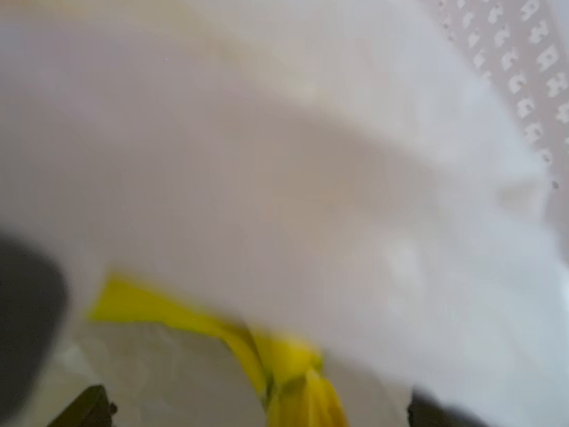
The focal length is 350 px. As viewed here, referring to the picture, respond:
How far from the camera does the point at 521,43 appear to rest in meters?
0.14

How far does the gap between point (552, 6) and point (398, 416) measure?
17.0cm

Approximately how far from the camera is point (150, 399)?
136 millimetres

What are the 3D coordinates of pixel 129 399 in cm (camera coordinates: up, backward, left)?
(-6.8, -13.3, 6.1)

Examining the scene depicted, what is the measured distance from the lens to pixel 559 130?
0.426 ft

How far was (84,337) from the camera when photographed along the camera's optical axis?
13.1cm

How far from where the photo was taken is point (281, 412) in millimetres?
79

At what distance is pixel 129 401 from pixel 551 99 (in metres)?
0.19

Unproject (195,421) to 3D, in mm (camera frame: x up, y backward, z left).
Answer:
(-79, -141, 37)

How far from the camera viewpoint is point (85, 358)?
13.0cm

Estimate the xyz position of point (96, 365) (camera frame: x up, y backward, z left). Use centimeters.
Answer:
(-5.5, -13.1, 7.4)

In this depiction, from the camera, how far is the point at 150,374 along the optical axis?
0.14 meters

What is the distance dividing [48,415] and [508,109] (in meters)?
0.21

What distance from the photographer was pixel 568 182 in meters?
0.13

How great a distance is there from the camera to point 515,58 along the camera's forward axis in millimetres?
144
